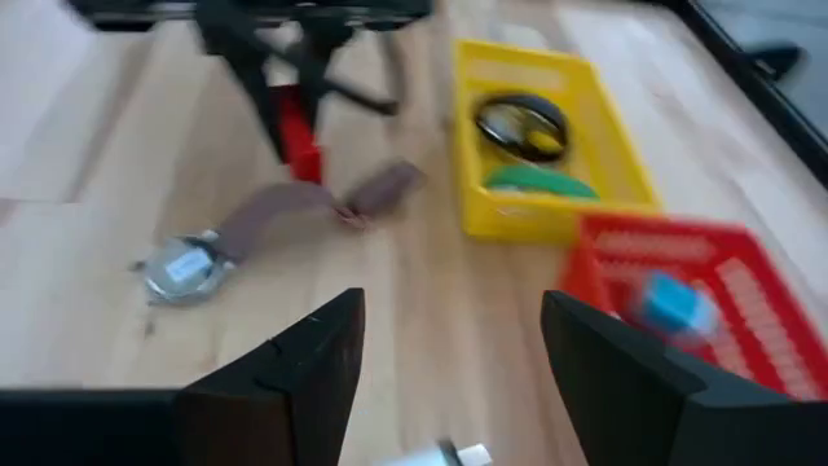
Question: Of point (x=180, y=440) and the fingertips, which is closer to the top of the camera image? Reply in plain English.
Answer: The fingertips are nearer the top of the camera image than point (x=180, y=440).

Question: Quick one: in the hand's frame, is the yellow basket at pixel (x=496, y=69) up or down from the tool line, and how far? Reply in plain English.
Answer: The TCP, moving up or down in the gripper frame to center on the yellow basket at pixel (x=496, y=69), needs to go 6.1 centimeters up.

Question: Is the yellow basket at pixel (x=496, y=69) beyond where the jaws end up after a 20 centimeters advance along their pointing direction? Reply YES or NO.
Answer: YES

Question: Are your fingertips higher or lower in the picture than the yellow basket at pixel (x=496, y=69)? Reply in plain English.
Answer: The fingertips are lower in the picture.

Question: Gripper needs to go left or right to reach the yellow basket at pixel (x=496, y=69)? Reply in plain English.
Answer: To bring the tool in line with the yellow basket at pixel (x=496, y=69), nudge it right.

